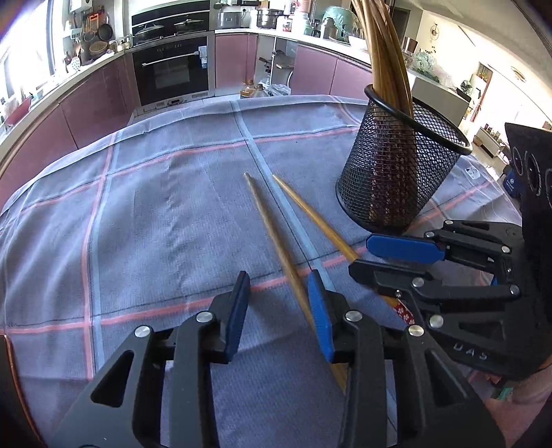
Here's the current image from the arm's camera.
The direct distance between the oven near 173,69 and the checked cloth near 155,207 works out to 218.9 cm.
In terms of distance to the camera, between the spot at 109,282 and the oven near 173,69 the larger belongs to the oven near 173,69.
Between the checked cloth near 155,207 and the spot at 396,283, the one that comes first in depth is the spot at 396,283.
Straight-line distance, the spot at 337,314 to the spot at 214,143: 19.6 cm.
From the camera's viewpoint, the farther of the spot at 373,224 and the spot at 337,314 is the spot at 373,224.
